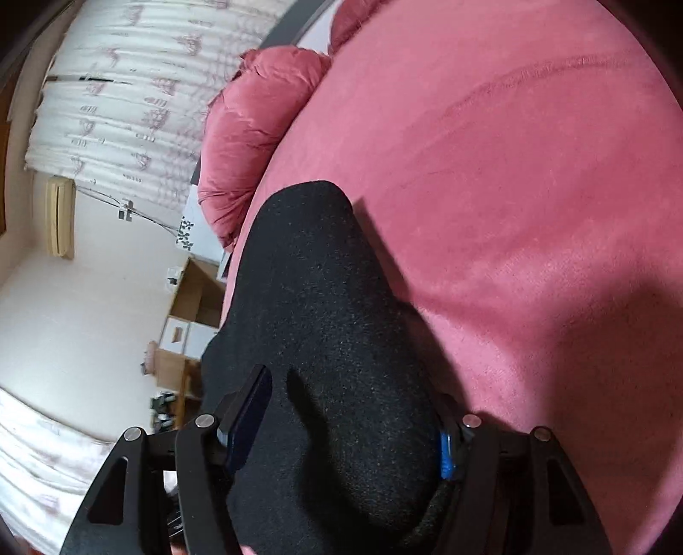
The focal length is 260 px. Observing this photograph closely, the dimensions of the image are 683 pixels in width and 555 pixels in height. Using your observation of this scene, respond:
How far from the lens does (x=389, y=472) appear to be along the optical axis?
7.3 cm

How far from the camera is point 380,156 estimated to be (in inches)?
7.01

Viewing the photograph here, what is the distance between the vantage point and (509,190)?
8.1cm

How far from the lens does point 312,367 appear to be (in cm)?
11.6

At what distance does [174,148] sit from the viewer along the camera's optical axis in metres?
1.355

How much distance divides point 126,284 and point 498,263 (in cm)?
270.0

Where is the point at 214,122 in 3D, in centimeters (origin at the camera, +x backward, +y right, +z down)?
(-86.1, -51.9, -75.5)

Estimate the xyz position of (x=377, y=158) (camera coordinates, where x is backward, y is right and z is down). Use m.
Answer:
(-0.182, 0.034, -0.108)

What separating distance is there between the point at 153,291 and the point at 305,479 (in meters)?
2.573

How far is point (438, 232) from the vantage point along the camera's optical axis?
113 millimetres

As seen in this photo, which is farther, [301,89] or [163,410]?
[163,410]

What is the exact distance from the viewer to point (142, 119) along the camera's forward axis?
111.7 cm

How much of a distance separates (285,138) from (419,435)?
87.5cm

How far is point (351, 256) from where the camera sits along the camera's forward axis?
0.429 ft

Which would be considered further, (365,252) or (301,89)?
(301,89)

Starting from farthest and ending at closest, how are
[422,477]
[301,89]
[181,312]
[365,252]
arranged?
[181,312]
[301,89]
[365,252]
[422,477]

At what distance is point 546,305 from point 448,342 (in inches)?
1.66

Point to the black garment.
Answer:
(316, 299)
